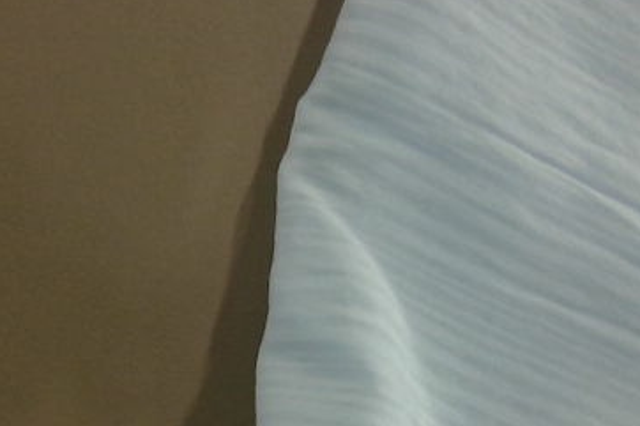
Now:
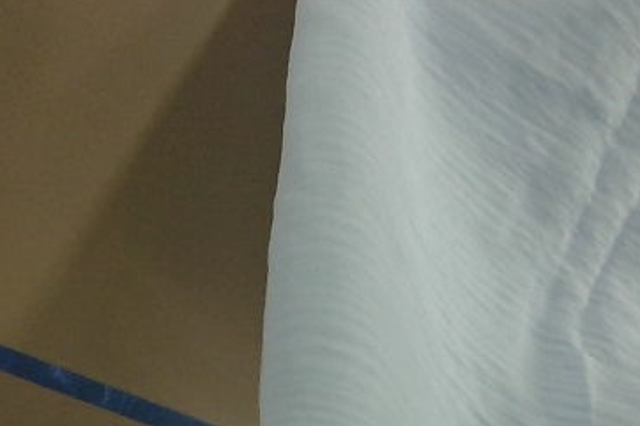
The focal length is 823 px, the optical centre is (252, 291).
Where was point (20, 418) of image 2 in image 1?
out of view
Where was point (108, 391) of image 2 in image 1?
out of view
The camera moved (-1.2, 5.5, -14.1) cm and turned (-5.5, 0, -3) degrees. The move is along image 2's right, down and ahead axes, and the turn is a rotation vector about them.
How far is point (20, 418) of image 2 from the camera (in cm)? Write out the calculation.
In image 1: out of view, so can't triangulate
Estimated depth ≈ 32.3 cm
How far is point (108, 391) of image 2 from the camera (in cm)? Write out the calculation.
In image 1: out of view, so can't triangulate
Estimated depth ≈ 32.8 cm
